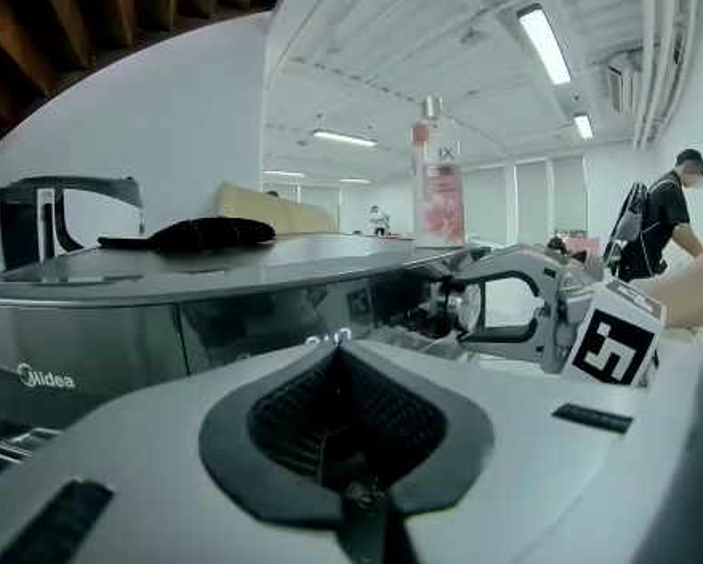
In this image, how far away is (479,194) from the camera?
520.6 cm

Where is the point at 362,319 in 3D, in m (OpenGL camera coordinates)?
(0.009, -0.032, -0.204)

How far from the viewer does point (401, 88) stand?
2412mm

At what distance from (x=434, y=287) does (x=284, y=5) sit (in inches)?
75.97

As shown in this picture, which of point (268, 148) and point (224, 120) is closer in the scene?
point (224, 120)

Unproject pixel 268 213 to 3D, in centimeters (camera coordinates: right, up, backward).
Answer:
(-35.5, 28.3, -95.4)

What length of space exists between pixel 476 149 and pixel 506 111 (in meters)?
1.662

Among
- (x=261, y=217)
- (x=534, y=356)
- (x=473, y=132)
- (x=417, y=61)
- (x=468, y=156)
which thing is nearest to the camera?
(x=534, y=356)

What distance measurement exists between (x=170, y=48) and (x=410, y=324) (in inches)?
73.95

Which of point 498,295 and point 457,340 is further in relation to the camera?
point 498,295

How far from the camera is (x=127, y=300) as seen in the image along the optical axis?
10.9 centimetres

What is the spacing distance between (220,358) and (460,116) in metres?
4.316

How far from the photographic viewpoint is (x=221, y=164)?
49.61 inches

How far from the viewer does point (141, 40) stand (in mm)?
616

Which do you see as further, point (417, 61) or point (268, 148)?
point (268, 148)

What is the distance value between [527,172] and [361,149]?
3.830 m

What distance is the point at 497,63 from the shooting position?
1691mm

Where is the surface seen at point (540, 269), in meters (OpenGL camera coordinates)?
(0.182, 0.003, -0.205)

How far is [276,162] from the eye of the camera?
459.4cm

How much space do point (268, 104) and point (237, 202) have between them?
111.46 inches

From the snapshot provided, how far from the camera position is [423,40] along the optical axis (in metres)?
1.492

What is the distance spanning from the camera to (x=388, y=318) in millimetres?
223

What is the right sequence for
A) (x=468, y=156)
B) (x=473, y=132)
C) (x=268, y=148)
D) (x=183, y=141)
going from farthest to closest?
(x=468, y=156), (x=268, y=148), (x=473, y=132), (x=183, y=141)
